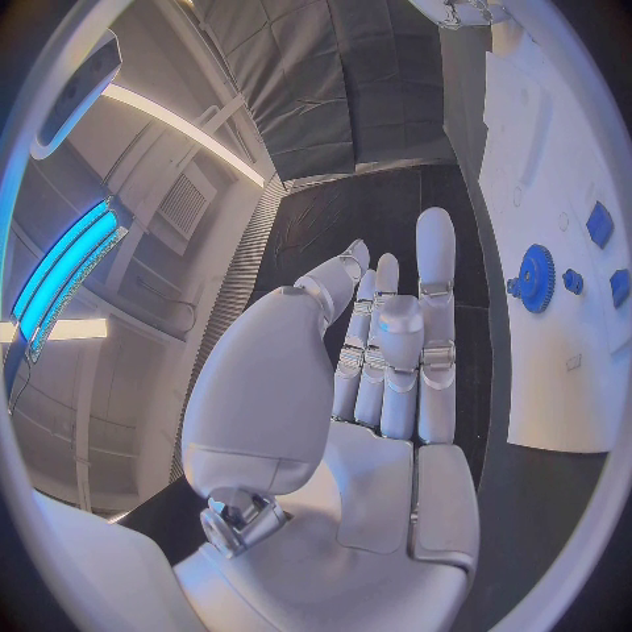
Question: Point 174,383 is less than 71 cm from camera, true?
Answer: no

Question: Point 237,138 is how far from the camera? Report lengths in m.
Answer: 2.014 m

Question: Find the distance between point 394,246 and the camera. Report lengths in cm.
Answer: 83.4 cm

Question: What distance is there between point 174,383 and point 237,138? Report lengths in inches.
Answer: 108.8 in

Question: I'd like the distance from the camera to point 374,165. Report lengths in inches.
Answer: 40.5 in

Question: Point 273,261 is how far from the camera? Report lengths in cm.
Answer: 117.6 cm

